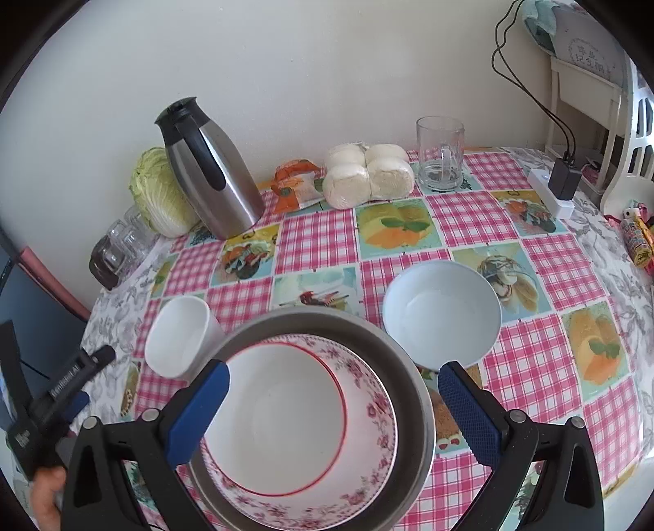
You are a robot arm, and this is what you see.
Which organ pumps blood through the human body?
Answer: The heart
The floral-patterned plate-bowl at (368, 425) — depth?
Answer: About 18 centimetres
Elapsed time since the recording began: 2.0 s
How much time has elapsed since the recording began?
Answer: A total of 2.0 s has elapsed since the recording began.
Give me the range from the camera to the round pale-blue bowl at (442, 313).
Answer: About 24 centimetres
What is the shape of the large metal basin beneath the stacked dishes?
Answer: Round
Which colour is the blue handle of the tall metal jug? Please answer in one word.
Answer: Black
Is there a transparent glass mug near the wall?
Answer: Yes, there is.
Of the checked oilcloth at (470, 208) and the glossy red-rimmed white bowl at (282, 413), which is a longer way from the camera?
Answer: The checked oilcloth
